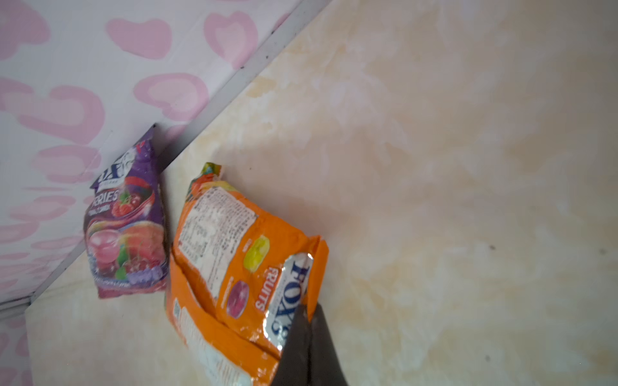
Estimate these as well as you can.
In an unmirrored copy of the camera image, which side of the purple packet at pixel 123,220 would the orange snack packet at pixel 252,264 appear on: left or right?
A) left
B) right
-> B
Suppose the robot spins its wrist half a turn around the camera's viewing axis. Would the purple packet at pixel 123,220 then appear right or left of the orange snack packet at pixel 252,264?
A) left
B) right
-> B
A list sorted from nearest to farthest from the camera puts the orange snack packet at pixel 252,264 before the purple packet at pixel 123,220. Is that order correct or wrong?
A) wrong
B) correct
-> B
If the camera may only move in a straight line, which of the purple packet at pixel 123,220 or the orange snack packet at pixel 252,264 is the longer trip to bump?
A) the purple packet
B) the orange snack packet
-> A
